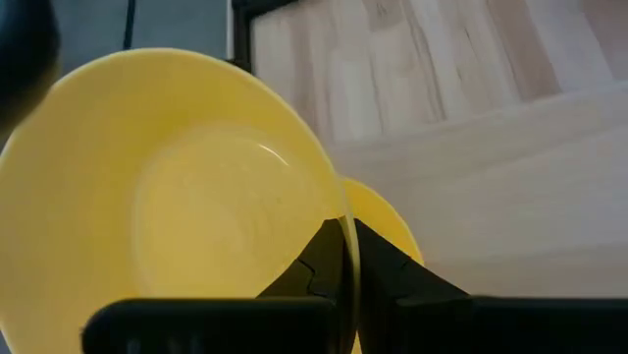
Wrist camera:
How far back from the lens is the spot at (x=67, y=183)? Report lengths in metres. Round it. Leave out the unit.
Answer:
0.13
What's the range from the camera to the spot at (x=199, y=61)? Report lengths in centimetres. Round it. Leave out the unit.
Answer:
10
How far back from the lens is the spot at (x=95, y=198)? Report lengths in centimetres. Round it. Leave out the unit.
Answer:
13
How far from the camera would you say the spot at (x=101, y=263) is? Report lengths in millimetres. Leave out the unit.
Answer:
135
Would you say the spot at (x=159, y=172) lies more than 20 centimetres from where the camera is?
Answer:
no
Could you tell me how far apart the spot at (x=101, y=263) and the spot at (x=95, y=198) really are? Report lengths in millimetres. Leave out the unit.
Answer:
28
